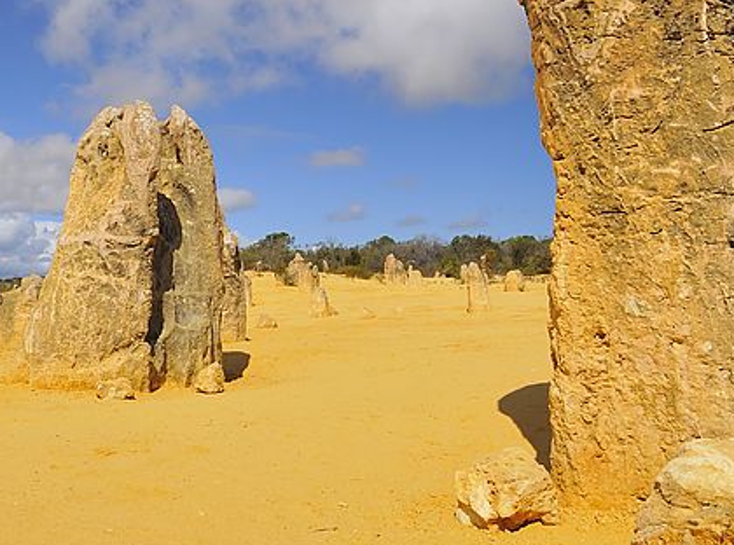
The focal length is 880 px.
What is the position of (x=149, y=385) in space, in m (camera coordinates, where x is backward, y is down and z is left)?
(-10.83, 1.36, 2.67)

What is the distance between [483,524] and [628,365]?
1.25 metres

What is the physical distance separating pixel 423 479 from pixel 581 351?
172 centimetres

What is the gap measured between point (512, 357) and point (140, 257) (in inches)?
203

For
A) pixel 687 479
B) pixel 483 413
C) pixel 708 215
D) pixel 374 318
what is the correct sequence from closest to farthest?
pixel 687 479
pixel 708 215
pixel 483 413
pixel 374 318

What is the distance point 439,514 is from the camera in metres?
5.64

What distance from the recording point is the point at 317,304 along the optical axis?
898 inches

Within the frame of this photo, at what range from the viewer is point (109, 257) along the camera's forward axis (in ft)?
34.5

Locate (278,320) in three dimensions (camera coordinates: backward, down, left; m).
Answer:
(-21.12, 1.11, 2.12)

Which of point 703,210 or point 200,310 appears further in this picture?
point 200,310

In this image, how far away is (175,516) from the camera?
5.60 m

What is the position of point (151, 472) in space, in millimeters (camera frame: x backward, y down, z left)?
(-6728, 1487, 1626)

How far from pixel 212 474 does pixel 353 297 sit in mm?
21912

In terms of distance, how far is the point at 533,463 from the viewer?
213 inches

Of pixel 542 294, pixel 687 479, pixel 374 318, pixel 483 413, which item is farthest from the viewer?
pixel 542 294

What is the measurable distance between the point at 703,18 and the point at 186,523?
430 cm

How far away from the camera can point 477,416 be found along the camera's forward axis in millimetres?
8592

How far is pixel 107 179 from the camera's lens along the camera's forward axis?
38.1 feet

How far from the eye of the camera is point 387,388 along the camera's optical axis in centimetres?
1031

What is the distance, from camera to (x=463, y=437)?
7848 mm

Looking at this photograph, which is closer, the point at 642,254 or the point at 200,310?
the point at 642,254

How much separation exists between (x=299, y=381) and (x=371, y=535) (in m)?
6.37

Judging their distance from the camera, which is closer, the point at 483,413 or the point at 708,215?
the point at 708,215
